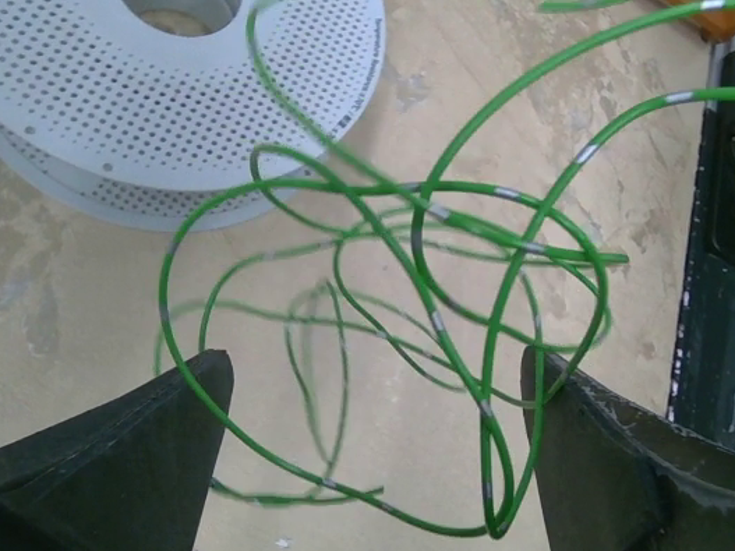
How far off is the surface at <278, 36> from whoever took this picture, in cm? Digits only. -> 28.1
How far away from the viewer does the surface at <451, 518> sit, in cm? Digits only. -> 33.3
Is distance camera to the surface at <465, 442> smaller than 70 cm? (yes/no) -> Yes
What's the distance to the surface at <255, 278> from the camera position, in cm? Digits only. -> 32.2
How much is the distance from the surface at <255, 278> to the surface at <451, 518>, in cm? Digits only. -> 17.0
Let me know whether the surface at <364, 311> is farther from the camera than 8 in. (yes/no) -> Yes
